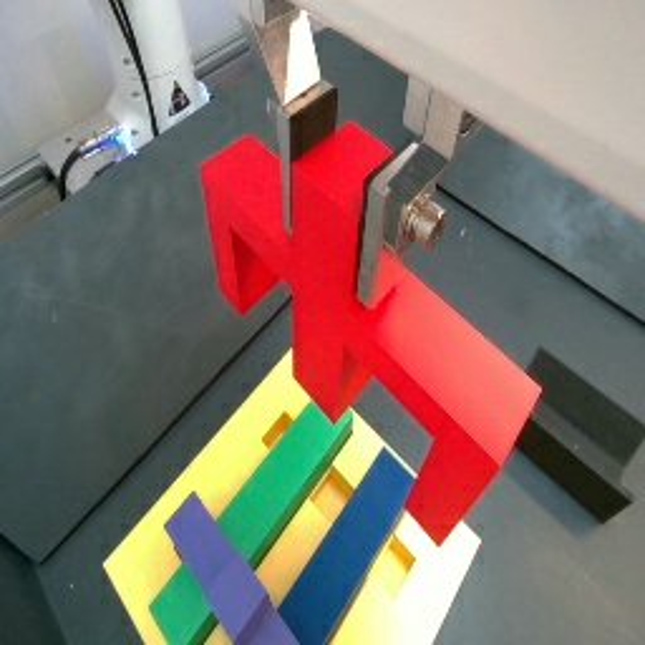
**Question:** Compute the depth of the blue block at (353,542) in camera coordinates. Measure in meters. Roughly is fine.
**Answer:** 0.31 m.

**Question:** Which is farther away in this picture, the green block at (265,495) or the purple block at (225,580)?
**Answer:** The green block.

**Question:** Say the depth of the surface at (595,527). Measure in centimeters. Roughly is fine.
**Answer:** 40 cm.

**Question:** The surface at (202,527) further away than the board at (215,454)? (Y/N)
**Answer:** N.

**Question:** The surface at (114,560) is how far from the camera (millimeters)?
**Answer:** 335 mm.

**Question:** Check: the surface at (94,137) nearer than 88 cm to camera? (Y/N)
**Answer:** Y.

